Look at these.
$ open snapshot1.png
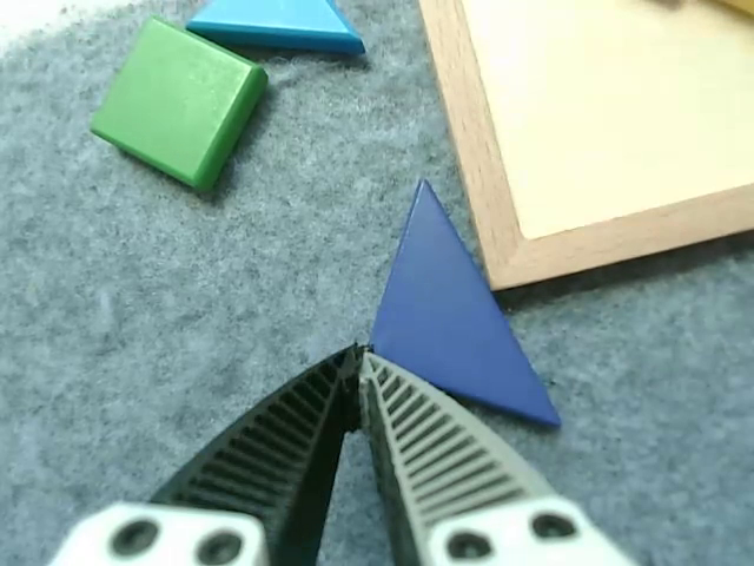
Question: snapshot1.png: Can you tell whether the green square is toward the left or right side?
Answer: left

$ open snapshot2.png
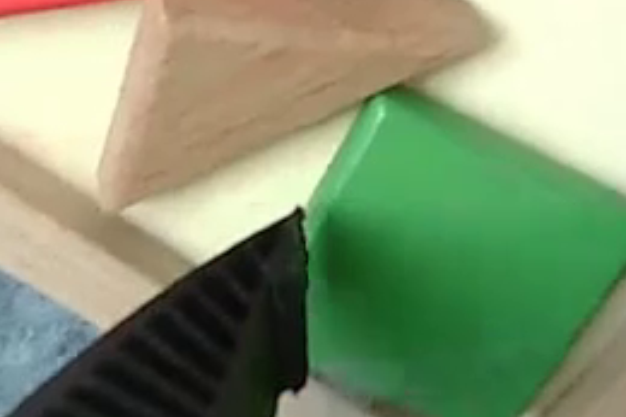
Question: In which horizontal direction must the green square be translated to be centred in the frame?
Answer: left

